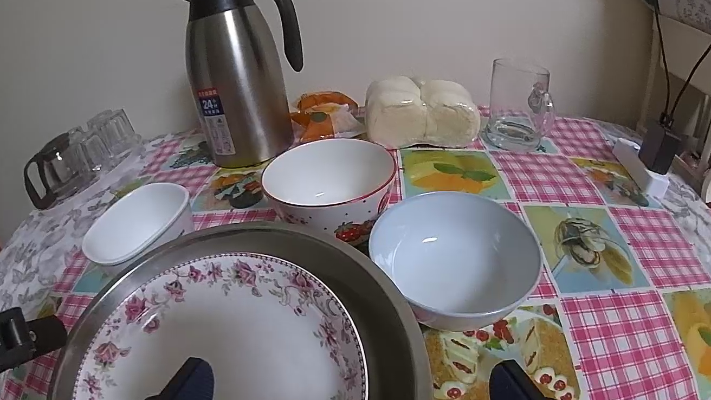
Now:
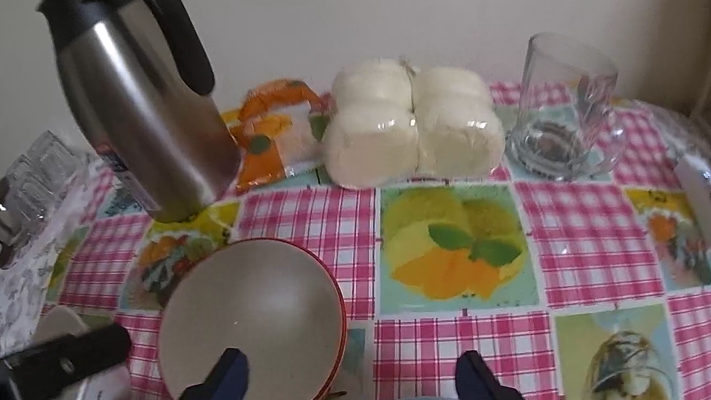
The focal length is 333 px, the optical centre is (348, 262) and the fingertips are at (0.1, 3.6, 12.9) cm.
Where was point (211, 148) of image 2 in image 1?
[278, 121]
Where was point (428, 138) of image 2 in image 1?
[432, 112]
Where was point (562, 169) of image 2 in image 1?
[523, 147]
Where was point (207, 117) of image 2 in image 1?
[280, 100]
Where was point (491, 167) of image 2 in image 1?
[472, 136]
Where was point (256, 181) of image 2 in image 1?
[313, 140]
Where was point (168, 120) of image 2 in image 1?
[260, 88]
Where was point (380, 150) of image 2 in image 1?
[403, 117]
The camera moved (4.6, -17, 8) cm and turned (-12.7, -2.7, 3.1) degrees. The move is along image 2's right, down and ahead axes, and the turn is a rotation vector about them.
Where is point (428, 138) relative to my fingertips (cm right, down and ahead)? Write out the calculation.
Same point in image 1: (432, 112)
Lens distortion: too large to triangulate
Depth ≈ 23.0 cm
Right of the camera ≈ 5.9 cm
Down from the camera ≈ -9.2 cm
From the fingertips = (right, down, depth) - fingertips = (5.9, -9.2, 23.0) - (0.1, 3.6, 12.9) = (5.8, -12.8, 10.1) cm
Is that point where the fingertips would close? no
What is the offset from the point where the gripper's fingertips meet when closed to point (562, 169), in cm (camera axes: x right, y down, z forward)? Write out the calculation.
Same point in image 1: (523, 147)
Lens distortion: too large to triangulate
Depth ≈ 24.8 cm
Right of the camera ≈ 19.4 cm
Down from the camera ≈ -8.4 cm
From the fingertips = (right, down, depth) - fingertips = (19.4, -8.4, 24.8) - (0.1, 3.6, 12.9) = (19.3, -12.0, 11.9) cm
Is that point where the fingertips would close? no
